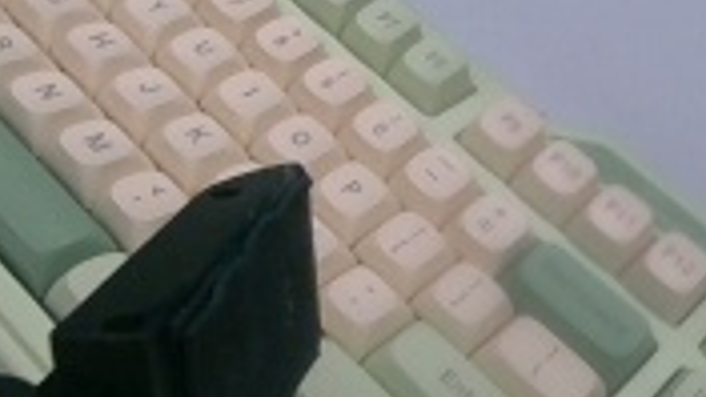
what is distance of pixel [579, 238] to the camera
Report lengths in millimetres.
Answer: 212 mm, roughly.
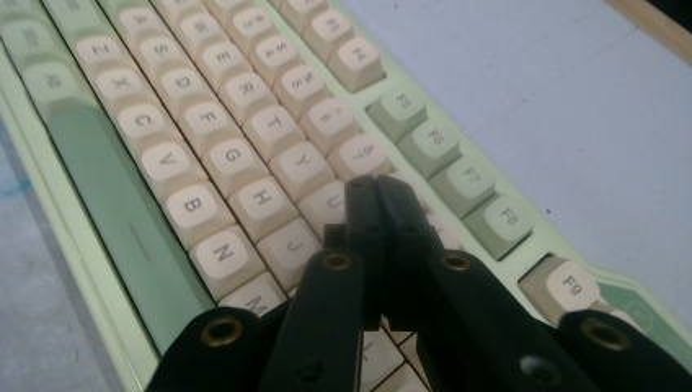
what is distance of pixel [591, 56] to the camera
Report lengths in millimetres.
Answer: 241 mm, roughly.
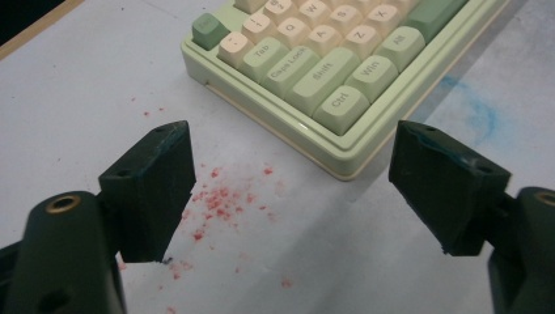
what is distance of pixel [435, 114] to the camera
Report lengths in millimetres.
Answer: 149 mm, roughly.
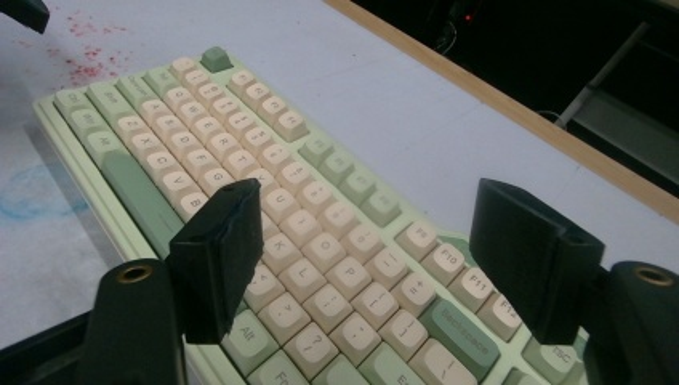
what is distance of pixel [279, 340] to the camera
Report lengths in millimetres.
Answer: 150 mm, roughly.
